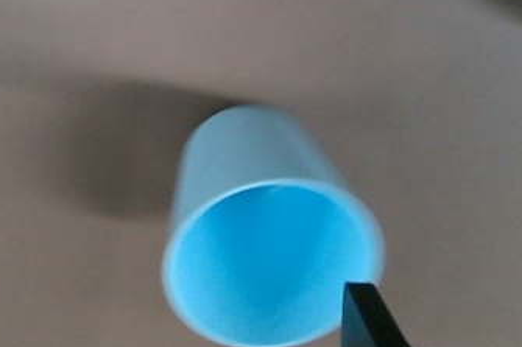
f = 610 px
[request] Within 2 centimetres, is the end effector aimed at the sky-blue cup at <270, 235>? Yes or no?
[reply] no
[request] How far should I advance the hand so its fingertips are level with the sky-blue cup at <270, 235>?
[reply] approximately 11.7 centimetres
